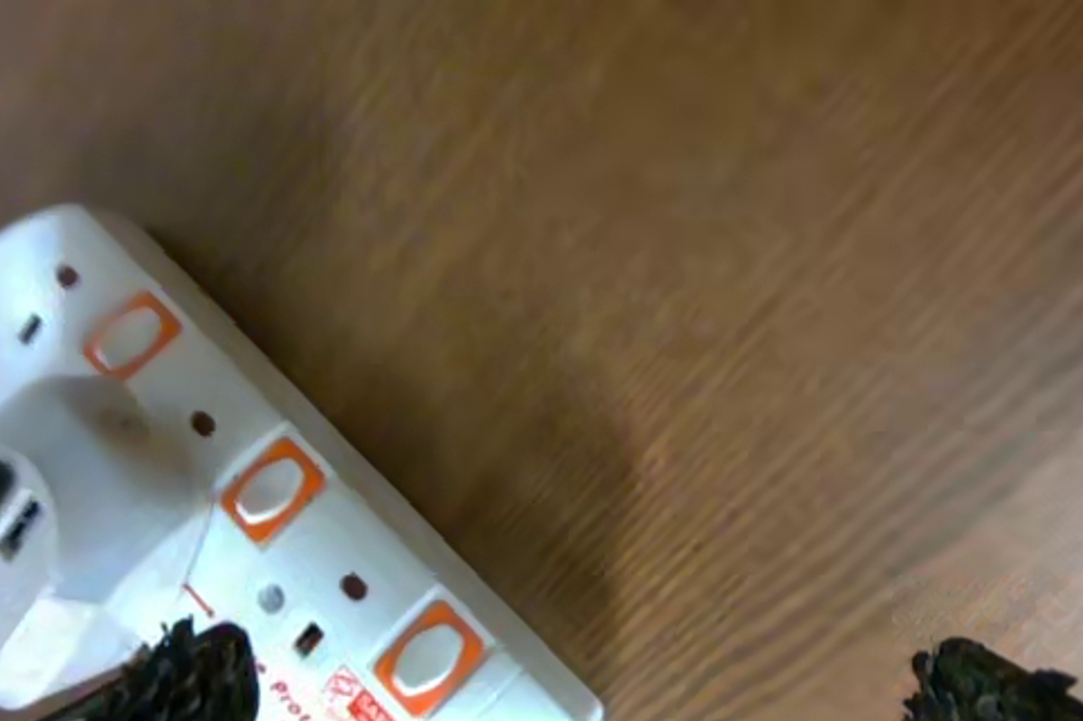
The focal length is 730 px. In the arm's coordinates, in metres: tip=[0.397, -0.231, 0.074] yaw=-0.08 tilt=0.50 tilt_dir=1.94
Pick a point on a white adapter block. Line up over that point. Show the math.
White adapter block: at (32, 528)
Where the gripper would land: (676, 554)
Offset right in the image: about -0.118 m
Offset up in the image: about 0.010 m
Image right, in the arm's axes = (cos(yaw), sin(yaw)) = (cos(-0.08), sin(-0.08)) = (0.997, -0.080)
Image up, in the arm's axes = (-sin(yaw), cos(yaw)) = (0.080, 0.997)
Move = offset right * image right + offset up * image up = -0.118 * (0.997, -0.080) + 0.010 * (0.080, 0.997) = (-0.117, 0.019) m
Target = tip + move = (0.397, -0.231) + (-0.117, 0.019) = (0.280, -0.212) m
Distance to move = sqrt((-0.117)^2 + 0.019^2) = 0.119 m
Already lined up (within 0.02 m)? 0.119 >= 0.02, so no
